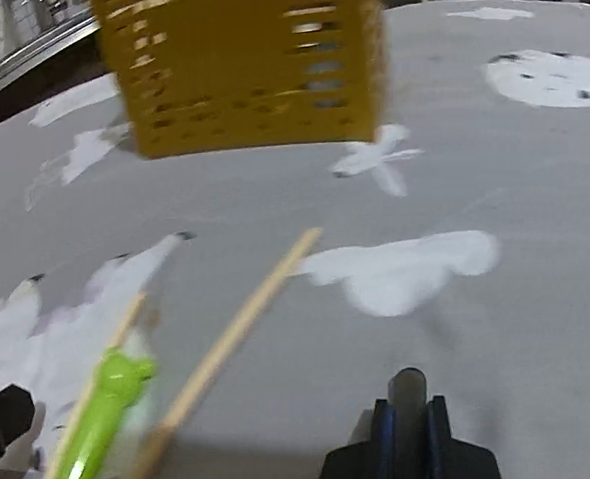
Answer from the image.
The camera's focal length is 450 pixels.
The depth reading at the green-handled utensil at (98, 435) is fourteen centimetres.
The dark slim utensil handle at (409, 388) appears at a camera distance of twelve centimetres.
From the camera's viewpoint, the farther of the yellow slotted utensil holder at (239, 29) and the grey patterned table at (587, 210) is the yellow slotted utensil holder.
